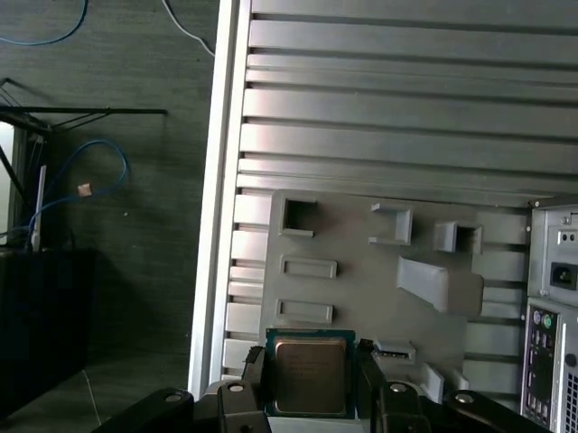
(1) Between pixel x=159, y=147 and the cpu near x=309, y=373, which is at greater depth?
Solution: Pixel x=159, y=147 sits farther back.
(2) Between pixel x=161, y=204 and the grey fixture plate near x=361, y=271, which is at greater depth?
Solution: Pixel x=161, y=204 sits farther back.
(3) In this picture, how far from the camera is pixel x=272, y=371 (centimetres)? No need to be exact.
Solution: I'd say 15 cm.
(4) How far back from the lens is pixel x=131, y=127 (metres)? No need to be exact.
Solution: It's about 1.30 m away.
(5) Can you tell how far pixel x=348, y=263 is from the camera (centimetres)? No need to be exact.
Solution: 38 cm from the camera.
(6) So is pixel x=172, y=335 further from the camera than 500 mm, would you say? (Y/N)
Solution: Y
